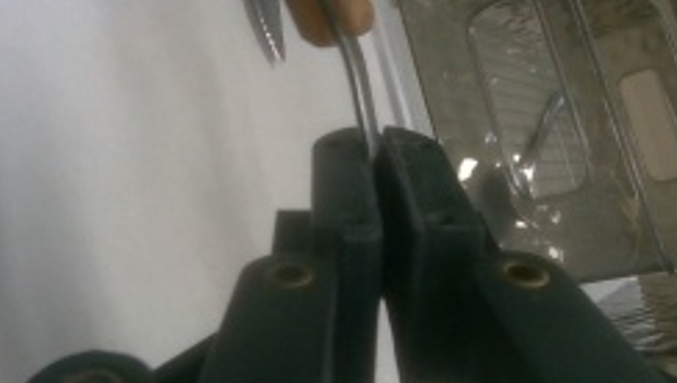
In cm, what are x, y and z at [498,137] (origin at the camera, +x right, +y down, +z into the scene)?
(6.5, -2.2, 24.7)

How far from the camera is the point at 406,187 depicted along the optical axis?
0.268 ft

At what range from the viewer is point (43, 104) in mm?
130

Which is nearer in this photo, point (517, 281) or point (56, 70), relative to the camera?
point (517, 281)

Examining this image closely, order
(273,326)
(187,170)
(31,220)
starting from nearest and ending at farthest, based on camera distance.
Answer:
(273,326), (31,220), (187,170)

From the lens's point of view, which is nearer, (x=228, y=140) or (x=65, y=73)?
(x=65, y=73)

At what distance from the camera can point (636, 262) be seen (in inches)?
8.68

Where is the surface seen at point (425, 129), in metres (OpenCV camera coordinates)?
(0.038, -0.028, 0.266)

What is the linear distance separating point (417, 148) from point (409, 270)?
0.024 m

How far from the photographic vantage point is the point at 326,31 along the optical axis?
92mm

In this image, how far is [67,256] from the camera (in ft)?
0.418

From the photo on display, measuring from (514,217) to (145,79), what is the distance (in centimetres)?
15.6

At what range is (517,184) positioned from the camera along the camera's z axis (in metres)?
0.244

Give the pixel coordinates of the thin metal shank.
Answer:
(359, 87)

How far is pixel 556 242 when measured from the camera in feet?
0.774

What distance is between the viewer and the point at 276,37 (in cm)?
20.0

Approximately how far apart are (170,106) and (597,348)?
5.01 inches

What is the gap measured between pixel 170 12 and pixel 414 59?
131 millimetres
